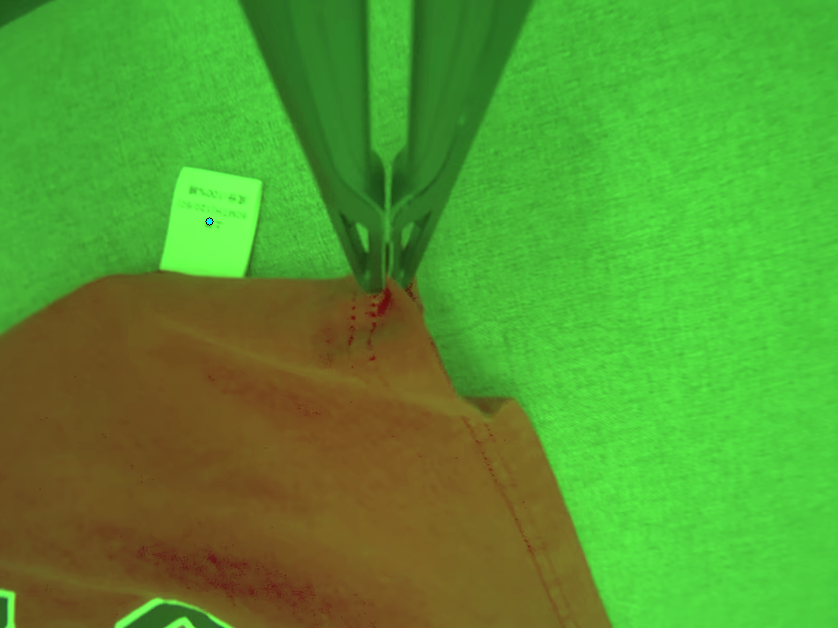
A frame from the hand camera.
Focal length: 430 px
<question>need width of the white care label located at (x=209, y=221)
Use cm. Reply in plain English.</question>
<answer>A grasp on the white care label located at (x=209, y=221) requires a jaw opening of about 2.7 cm.</answer>
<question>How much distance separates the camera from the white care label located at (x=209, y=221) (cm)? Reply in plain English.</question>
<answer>In camera coordinates, the white care label located at (x=209, y=221) has a depth of 12.3 cm.</answer>
